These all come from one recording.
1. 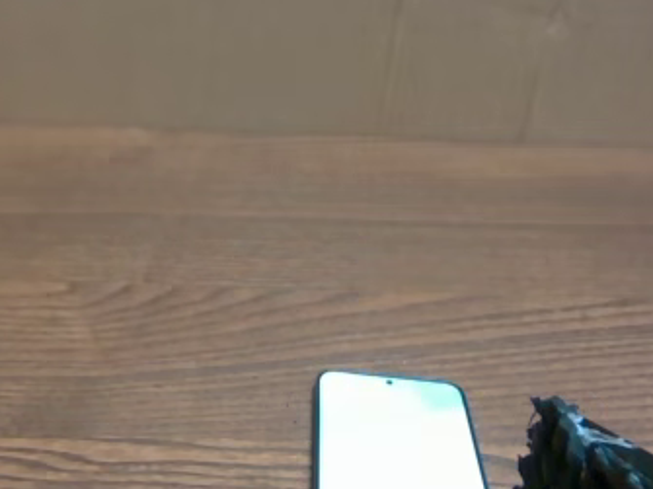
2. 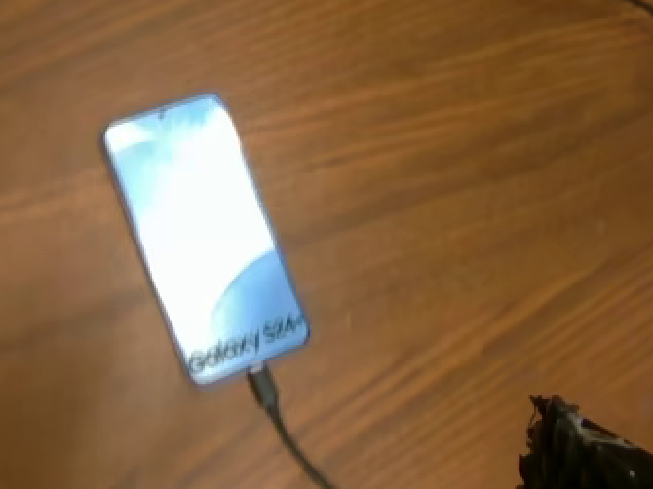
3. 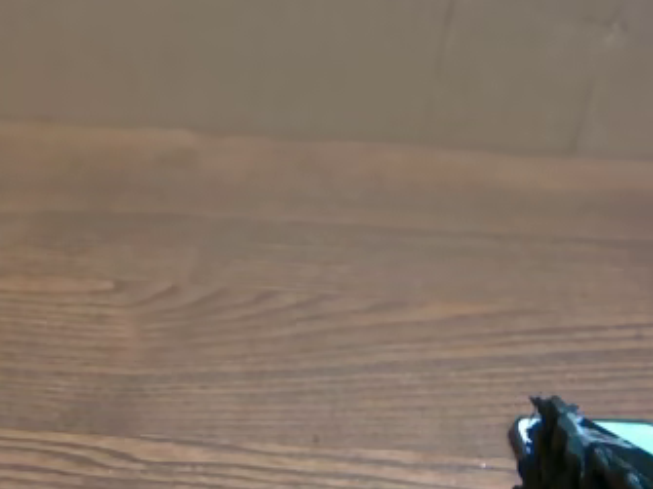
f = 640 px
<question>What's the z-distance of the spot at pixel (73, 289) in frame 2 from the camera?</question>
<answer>33.6 centimetres</answer>
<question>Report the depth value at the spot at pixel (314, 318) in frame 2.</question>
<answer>38.1 centimetres</answer>
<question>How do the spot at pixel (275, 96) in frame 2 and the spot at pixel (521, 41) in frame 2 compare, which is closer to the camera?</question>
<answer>the spot at pixel (275, 96) in frame 2</answer>
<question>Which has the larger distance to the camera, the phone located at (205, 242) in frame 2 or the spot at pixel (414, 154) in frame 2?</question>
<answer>the spot at pixel (414, 154) in frame 2</answer>
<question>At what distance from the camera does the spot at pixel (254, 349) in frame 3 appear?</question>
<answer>35.8 centimetres</answer>
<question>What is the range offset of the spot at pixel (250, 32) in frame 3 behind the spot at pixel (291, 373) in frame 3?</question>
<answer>22.0 centimetres</answer>
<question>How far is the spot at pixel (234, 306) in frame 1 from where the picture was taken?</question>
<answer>38.7 centimetres</answer>
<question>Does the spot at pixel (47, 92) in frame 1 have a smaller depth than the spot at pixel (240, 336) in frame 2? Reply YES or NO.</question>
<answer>NO</answer>
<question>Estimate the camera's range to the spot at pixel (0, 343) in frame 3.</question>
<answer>33.3 centimetres</answer>
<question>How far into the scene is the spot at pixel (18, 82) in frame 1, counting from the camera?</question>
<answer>55.7 centimetres</answer>
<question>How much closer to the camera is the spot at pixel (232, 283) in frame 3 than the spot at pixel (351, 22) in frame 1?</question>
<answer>17.0 centimetres</answer>
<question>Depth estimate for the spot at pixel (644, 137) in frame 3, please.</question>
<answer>65.9 centimetres</answer>
